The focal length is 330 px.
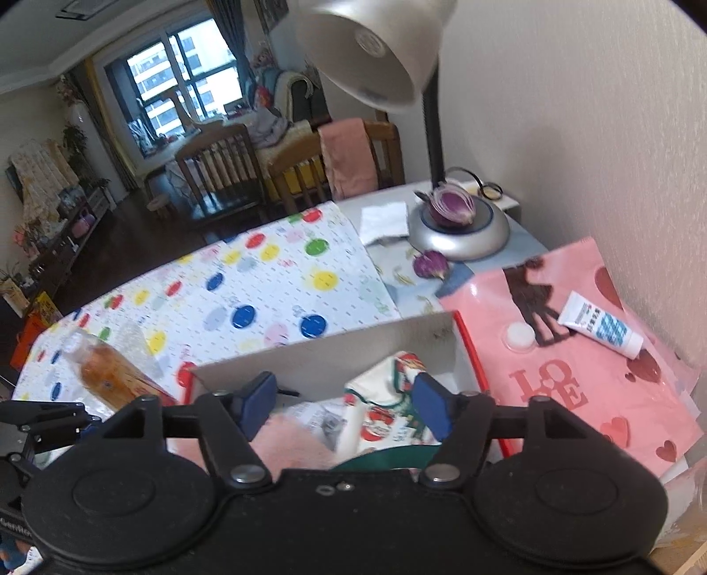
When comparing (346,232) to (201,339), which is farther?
(346,232)

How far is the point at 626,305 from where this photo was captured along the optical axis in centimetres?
33.0

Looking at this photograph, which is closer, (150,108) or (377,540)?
(377,540)

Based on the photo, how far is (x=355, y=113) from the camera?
5.843ft

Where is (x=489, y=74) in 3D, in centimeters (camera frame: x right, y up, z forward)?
(24.8, 39.5, 43.7)

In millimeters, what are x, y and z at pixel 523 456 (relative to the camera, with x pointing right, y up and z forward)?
(40, -35, 61)

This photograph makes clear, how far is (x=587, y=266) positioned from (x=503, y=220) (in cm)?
16.5

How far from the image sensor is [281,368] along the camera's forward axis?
0.311 meters

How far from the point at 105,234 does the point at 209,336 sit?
3.684m

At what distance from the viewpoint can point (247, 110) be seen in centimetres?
328.7

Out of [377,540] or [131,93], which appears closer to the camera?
[377,540]

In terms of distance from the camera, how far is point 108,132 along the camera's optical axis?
10.271ft

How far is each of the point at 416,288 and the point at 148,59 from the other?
4.975 m

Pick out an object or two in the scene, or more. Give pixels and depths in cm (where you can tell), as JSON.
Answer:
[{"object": "pink LOVE bag", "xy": [575, 367], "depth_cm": 29.7}, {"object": "pink pouf", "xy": [291, 446]}, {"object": "silver desk lamp", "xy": [460, 230], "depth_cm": 46.1}, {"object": "cloth", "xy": [384, 412], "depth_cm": 28.4}, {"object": "bottle", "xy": [110, 375], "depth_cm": 28.6}, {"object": "white tube", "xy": [600, 325], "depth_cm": 30.3}]

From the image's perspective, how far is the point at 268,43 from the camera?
3.053 m

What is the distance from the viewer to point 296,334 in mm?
435

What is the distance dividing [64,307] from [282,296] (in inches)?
114.66

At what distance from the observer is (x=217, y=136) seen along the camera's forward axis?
1.505m
